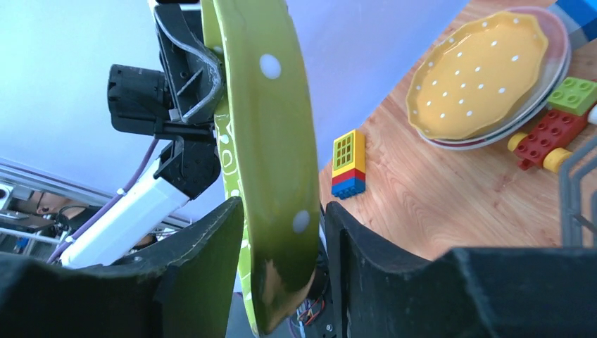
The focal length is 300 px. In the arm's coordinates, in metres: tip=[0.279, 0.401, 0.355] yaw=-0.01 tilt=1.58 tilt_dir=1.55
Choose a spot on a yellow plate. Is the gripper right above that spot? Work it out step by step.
Yellow plate: at (475, 77)
Going straight down, the gripper lands at: (536, 319)
Gap right in the picture ≈ 0.077 m (measured parallel to the ground, though from here the point appears left of the landing spot)
Gap up in the picture ≈ 0.291 m
Picture right, in the arm's axes = (cos(yaw), sin(yaw)) = (cos(-0.01), sin(-0.01)) = (1.000, -0.010)
Picture up, in the arm's axes = (-sin(yaw), cos(yaw)) = (0.010, 1.000)
Move = gap right × picture right + gap up × picture up = 0.077 × (1.000, -0.010) + 0.291 × (0.010, 1.000) = (0.080, 0.290) m
Target = tip + move = (0.279, 0.401) + (0.080, 0.290) = (0.359, 0.691) m
Distance to move = √(0.080² + 0.290²) = 0.301 m
Lined up (within 0.02 m)? 0.301 ≥ 0.02, so no
